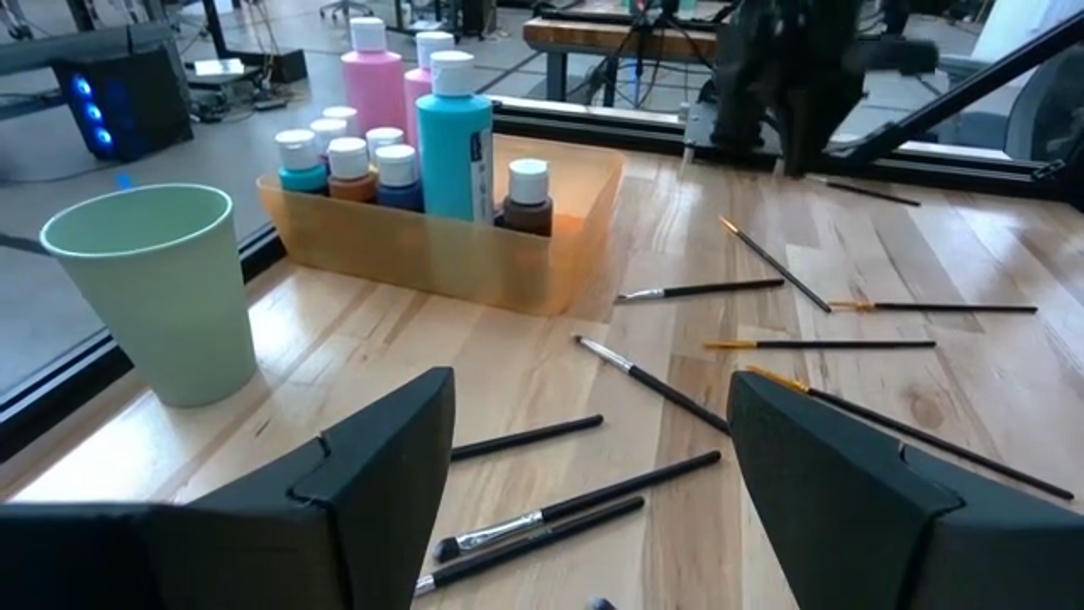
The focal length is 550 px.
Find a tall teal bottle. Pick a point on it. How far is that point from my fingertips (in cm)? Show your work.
Where the fingertips would meet: pixel (596, 405), depth: about 11.0 cm
Tall teal bottle: pixel (453, 110), depth: about 33.6 cm
Forward = object depth - fingertip depth = 33.6 - 11.0 = 22.6 cm
Right of the fingertips: about -6.7 cm
Down from the fingertips: about -14.1 cm
Distance = sqrt(forward^2 + right^2 + down^2) = sqrt(22.6^2 + (-6.7)^2 + (-14.1)^2) = 27.5 cm
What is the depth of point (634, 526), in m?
0.26
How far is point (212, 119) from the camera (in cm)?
329.3
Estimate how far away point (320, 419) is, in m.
0.31
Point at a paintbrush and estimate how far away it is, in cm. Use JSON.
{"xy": [468, 543], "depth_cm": 24.4}
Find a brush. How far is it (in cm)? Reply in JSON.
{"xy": [619, 361], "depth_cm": 34.9}
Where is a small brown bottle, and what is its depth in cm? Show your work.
Pixel: (351, 185)
Opposite edges: (352, 138), (352, 200)
Span in pixels = 200 - 138 = 62 px
True span: about 4.3 cm
Distance = focal length * true span / span in pixels = 550 * 4.3 / 62 = 38.1 cm
